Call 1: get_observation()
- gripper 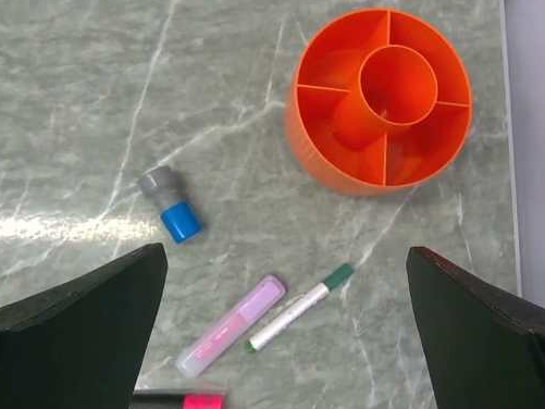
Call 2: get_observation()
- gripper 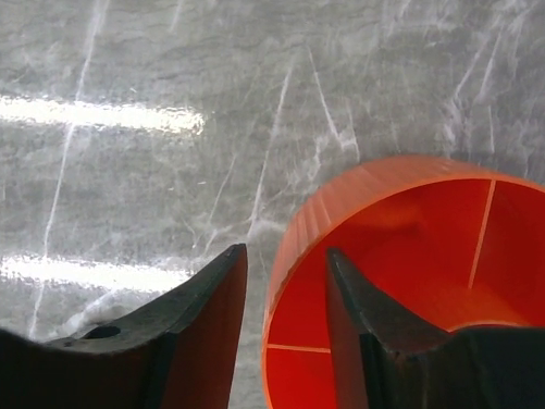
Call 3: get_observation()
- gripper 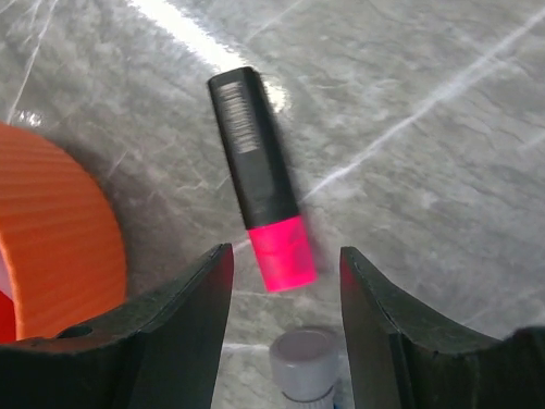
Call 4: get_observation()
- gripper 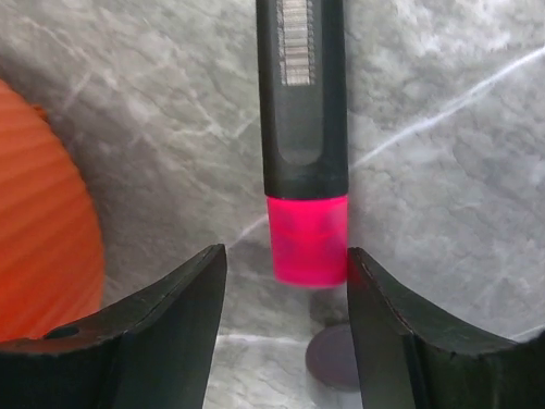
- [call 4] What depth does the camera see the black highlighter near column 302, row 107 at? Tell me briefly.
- Roughly 12.5 centimeters.
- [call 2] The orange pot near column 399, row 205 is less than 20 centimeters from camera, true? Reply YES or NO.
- NO
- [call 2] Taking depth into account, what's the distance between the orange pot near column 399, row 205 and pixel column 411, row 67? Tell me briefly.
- I'd say 7.6 centimeters.
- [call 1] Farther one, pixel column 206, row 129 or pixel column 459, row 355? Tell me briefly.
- It's pixel column 206, row 129.
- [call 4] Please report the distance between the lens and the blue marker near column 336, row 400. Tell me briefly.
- It's roughly 14.9 centimeters from the lens.
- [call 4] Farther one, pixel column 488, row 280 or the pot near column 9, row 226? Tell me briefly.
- It's pixel column 488, row 280.
